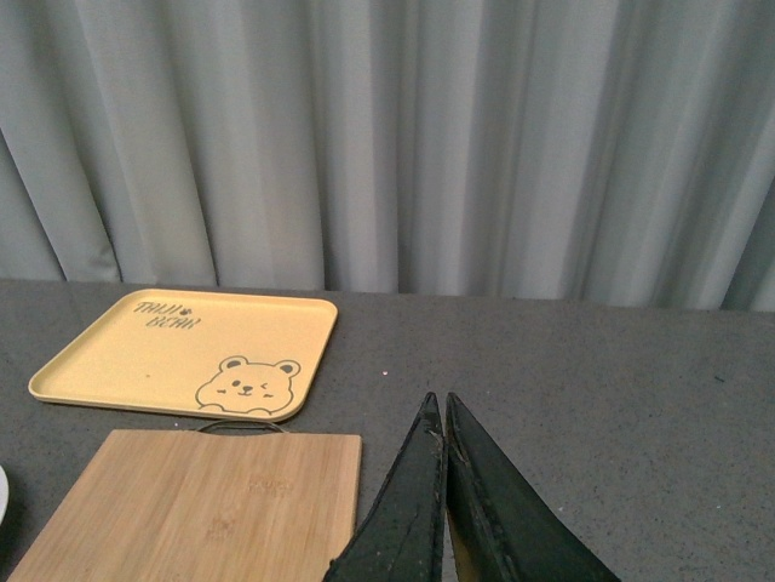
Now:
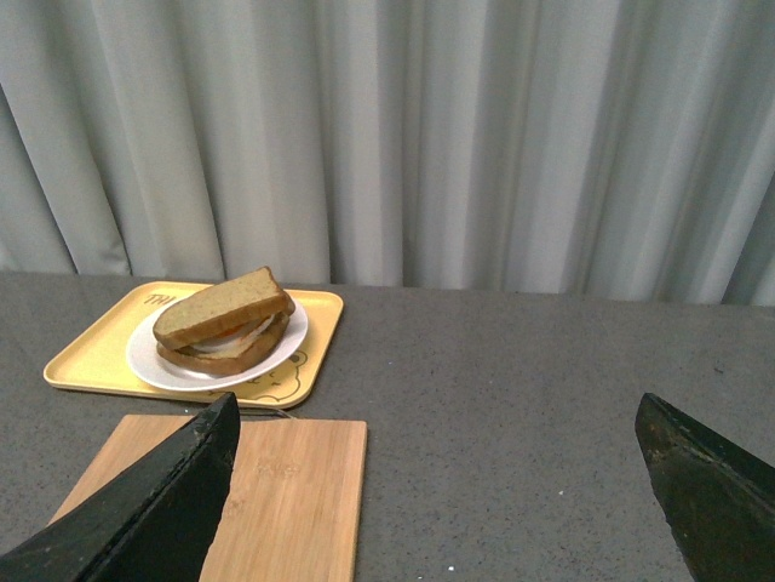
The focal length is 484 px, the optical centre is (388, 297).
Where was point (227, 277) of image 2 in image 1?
[219, 283]
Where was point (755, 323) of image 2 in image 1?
[755, 329]
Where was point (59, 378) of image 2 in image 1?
[45, 391]
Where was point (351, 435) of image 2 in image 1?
[345, 450]
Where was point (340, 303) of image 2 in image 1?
[334, 311]
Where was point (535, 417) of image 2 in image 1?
[534, 429]
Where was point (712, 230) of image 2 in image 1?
[712, 235]
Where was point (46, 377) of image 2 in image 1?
[31, 390]
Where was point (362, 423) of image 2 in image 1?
[357, 437]
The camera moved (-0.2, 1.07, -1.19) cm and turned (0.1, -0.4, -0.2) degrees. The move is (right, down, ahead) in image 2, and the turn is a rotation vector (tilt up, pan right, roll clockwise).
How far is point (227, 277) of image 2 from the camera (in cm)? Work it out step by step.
Match in image 1: (219, 283)
Lens distortion: small
Corrected for the turn = (219, 283) rotated by (-0.1, 0.4, 0.2) degrees = (223, 283)
Disparity in y = 283 - 277 = 6 px, too small to triangulate
Depth by eye ≈ 74.7 cm
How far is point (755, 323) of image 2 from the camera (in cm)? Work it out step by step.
Match in image 1: (755, 329)
Lens distortion: small
Corrected for the turn = (755, 329) rotated by (-0.1, 0.4, 0.2) degrees = (760, 331)
Disparity in y = 331 - 323 = 8 px, too small to triangulate
Depth by eye ≈ 64.3 cm
